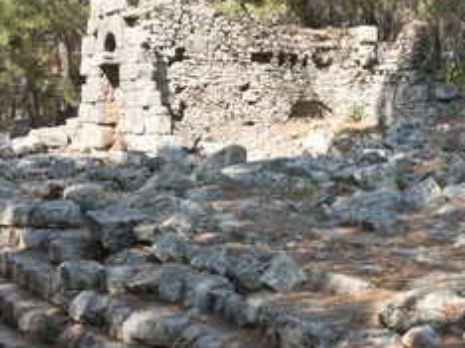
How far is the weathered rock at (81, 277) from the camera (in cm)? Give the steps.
Edges: (58, 275), (105, 273)
Physical size ≈ 34.5 cm
Apparent size = √((105 − 58)² + (275 − 273)²) = 47 px
Focal length ≈ 810 px
Depth = focal length × physical size / apparent size = 810 × 34.5 / 47 = 594.6 cm
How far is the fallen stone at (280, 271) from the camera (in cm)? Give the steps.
Edges: (270, 260), (303, 283)
Physical size ≈ 24.9 cm
Apparent size = √((303 − 270)² + (283 − 260)²) = 40 px
Depth = focal length × physical size / apparent size = 810 × 24.9 / 40 = 504.2 cm
